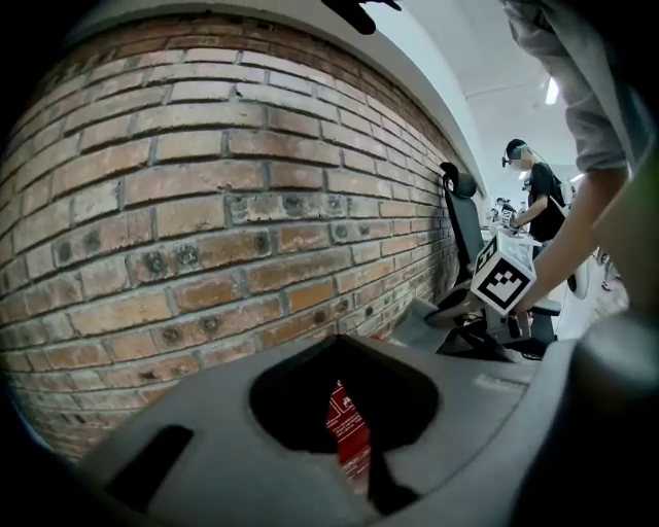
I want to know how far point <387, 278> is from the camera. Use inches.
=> 18.9 in
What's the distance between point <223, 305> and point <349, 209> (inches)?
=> 12.8 in
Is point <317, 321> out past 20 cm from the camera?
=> yes
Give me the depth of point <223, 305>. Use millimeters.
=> 226 mm
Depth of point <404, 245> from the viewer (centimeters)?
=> 51.6 cm
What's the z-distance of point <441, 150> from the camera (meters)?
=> 0.711 m
